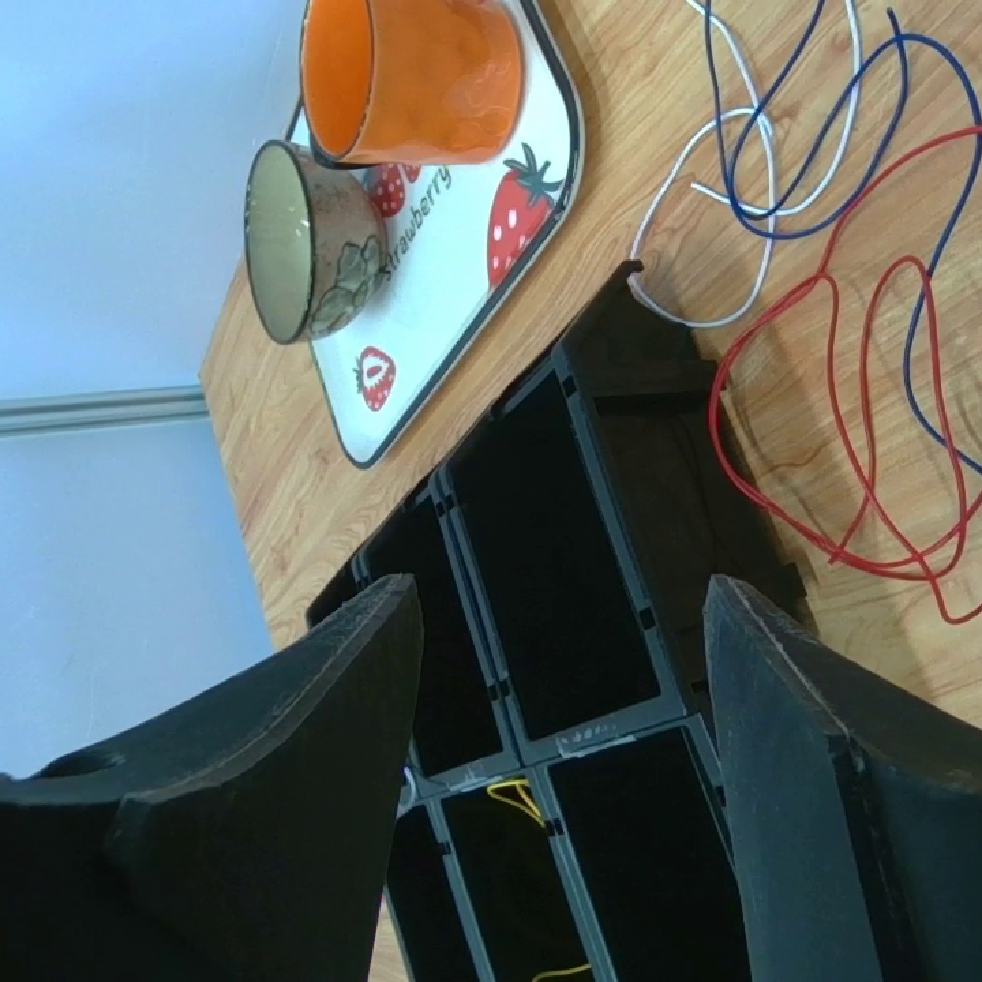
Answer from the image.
- How far left or right of the fingertips is the strawberry tray located at (x=473, y=216)?
- Left: 5.1cm
- From the tips of the fingers, how far forward along the approach axis is the strawberry tray located at (x=473, y=216)?
- 35.6cm
- The orange cup — how far ahead of the fingertips along the approach axis?
- 32.1cm
- How far left/right must the TCP travel to sit in line with the orange cup?
- Left: 7.1cm
- Robot, is the black organizer located at (x=565, y=533) under 50cm from your finger tips?
- Yes
